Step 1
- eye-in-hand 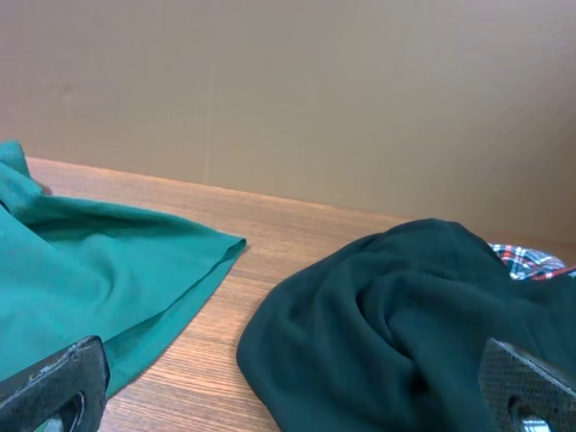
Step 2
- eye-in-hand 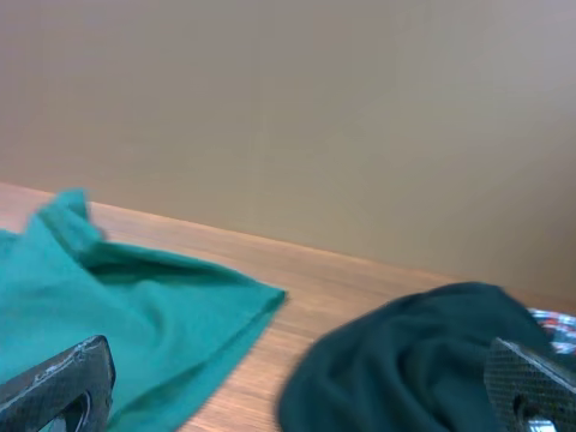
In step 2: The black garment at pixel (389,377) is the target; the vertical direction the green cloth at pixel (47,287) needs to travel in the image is down.
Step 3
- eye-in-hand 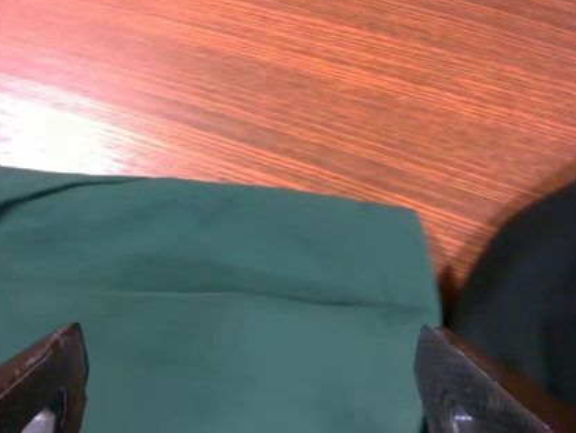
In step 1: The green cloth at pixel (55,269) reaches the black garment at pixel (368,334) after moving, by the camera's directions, 28 cm to the right, 3 cm down and 11 cm back.
